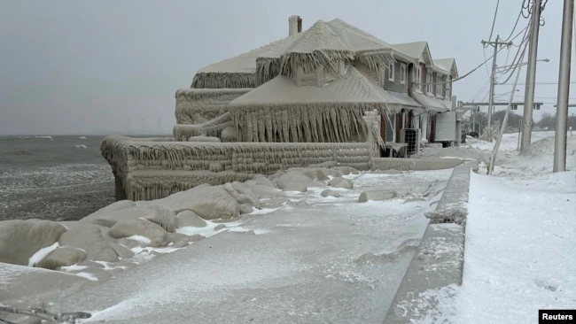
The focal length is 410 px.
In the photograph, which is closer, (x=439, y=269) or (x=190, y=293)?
(x=439, y=269)

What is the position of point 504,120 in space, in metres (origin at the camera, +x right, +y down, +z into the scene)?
(5.70, -1.08, 10.87)

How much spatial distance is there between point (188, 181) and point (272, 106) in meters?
6.58

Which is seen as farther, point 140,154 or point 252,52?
point 252,52

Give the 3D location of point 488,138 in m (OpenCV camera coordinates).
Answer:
(19.13, -2.24, 39.38)

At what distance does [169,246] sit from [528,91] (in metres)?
14.6

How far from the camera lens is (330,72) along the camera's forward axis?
19.2m

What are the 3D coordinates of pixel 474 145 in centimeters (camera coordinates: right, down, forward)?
(1427, -125, 3159)

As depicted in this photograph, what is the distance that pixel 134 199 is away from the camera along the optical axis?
43.6 ft

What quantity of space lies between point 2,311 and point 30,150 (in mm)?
75210

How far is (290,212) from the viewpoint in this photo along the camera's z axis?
664cm

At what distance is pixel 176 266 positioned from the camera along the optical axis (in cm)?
418

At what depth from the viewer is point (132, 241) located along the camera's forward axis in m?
4.89

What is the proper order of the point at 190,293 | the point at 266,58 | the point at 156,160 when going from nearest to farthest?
the point at 190,293, the point at 156,160, the point at 266,58

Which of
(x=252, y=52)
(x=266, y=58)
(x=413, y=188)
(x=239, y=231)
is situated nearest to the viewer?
(x=239, y=231)

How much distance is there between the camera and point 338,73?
19188 millimetres

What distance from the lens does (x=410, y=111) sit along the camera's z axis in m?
23.0

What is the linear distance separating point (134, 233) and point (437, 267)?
11.9ft

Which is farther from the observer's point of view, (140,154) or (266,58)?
(266,58)

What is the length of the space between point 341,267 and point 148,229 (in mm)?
2483

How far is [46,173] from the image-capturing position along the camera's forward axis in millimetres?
38344

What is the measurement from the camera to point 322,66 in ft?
62.2

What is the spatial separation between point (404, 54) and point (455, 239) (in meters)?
20.1
